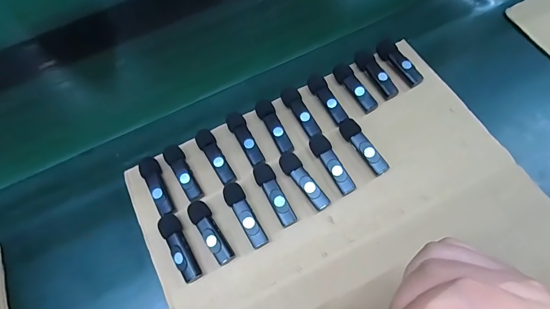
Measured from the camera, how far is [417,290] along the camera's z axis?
16.4cm

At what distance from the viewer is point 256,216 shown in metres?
0.320

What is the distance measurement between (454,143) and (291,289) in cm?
21.5

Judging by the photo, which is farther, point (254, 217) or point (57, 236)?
point (57, 236)

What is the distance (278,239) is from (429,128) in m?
0.192

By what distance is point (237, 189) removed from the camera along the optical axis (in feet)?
1.055

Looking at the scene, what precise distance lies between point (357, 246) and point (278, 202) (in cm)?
8.2

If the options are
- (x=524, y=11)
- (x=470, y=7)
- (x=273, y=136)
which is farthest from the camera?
(x=524, y=11)

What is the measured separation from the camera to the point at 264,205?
324 mm

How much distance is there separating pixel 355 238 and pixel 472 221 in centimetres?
10.8

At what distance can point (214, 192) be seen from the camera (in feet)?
1.077

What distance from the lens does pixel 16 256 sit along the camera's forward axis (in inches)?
13.43

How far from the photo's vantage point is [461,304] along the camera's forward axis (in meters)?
0.141

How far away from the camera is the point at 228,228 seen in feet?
1.042

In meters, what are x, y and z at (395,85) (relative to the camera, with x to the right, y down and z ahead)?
(0.129, -0.075, 0.359)

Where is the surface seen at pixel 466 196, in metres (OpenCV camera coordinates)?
(0.180, 0.040, 0.314)

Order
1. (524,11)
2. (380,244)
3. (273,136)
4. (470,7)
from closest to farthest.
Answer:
(380,244), (273,136), (470,7), (524,11)

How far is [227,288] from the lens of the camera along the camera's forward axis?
297mm

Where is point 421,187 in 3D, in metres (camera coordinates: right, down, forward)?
(0.140, 0.032, 0.320)

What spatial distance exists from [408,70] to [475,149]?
10.6 centimetres

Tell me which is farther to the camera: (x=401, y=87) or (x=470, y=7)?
(x=470, y=7)

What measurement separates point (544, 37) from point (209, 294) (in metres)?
0.735
